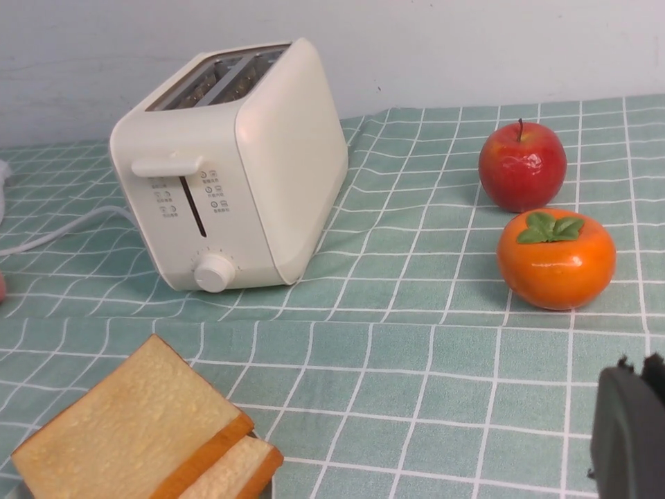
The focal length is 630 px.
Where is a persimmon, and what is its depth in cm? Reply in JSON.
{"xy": [557, 251], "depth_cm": 44.2}
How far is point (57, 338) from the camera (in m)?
0.566
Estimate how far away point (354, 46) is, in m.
0.827
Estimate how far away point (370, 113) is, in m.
0.880
